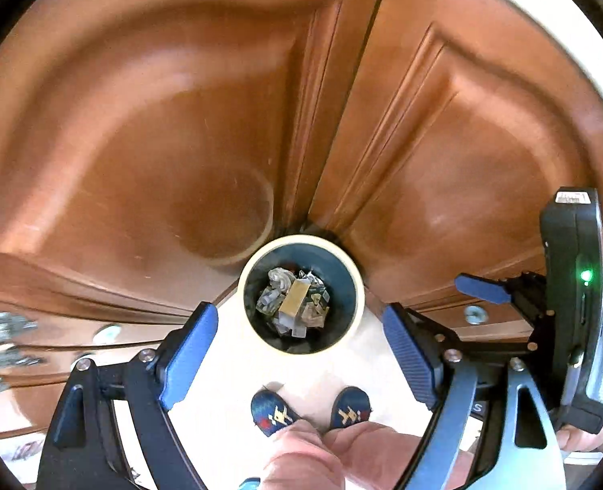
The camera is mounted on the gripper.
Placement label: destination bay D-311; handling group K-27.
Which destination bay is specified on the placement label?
Bay D-311
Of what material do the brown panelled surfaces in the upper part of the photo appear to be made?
They appear to be made of polished wood.
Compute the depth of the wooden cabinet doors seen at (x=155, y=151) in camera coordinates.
5 inches
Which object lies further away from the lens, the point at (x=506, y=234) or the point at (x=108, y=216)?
the point at (x=506, y=234)
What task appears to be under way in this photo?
Handling a bin or its rubbish
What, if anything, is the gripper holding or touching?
Nothing
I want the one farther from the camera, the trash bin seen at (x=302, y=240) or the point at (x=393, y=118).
the trash bin seen at (x=302, y=240)
